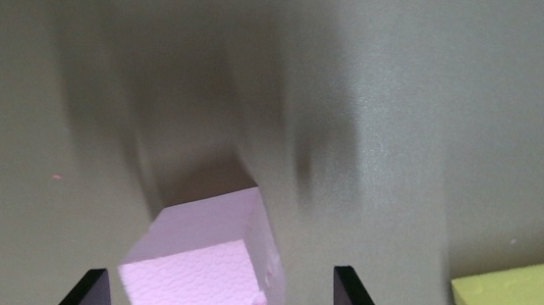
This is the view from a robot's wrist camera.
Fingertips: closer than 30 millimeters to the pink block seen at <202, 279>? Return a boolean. True
